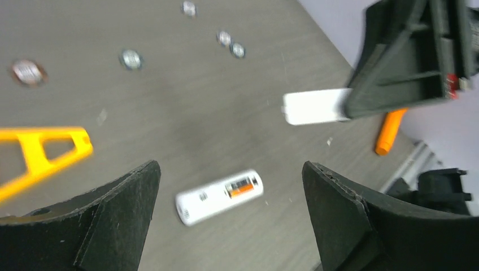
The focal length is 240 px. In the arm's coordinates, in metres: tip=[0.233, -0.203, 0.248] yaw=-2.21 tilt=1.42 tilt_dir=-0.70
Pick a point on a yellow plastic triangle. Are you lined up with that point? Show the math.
Yellow plastic triangle: pixel (32, 138)
Where the gripper would land if it went straight down: (173, 229)
Error right in the picture ≈ -0.190 m
Error up in the picture ≈ 0.091 m
Picture right, in the arm's axes = (cos(yaw), sin(yaw)) = (cos(-2.21), sin(-2.21)) = (-0.597, -0.803)
Picture up, in the arm's axes = (-sin(yaw), cos(yaw)) = (0.803, -0.597)
Move = error right · picture right + error up · picture up = -0.190 · (-0.597, -0.803) + 0.091 · (0.803, -0.597) = (0.187, 0.098) m
Goal = tip + move = (0.233, -0.203) + (0.187, 0.098) = (0.420, -0.105) m
Length of the move = √(0.187² + 0.098²) = 0.211 m
Lined up (within 0.02 m)? 0.211 ≥ 0.02, so no
